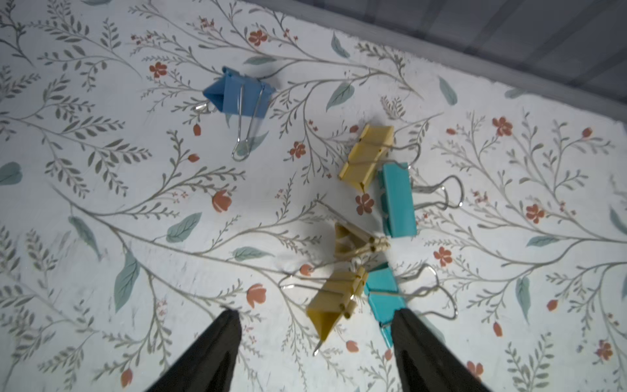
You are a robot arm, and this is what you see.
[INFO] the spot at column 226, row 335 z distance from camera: 8.3 centimetres
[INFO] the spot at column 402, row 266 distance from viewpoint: 17.5 centimetres
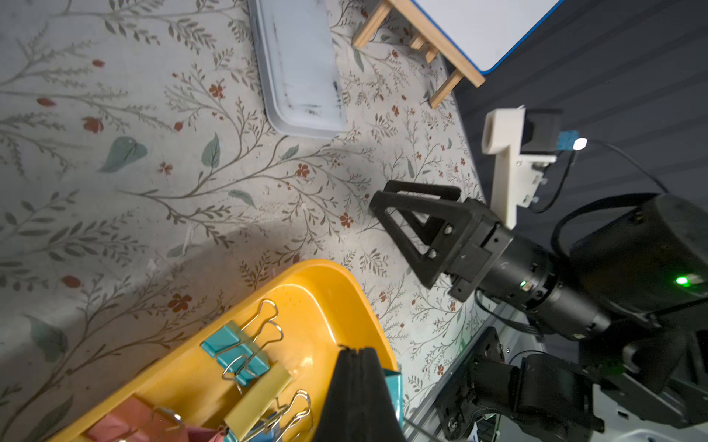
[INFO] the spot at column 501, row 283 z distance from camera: 20.4 centimetres
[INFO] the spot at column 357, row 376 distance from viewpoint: 7.9 centimetres
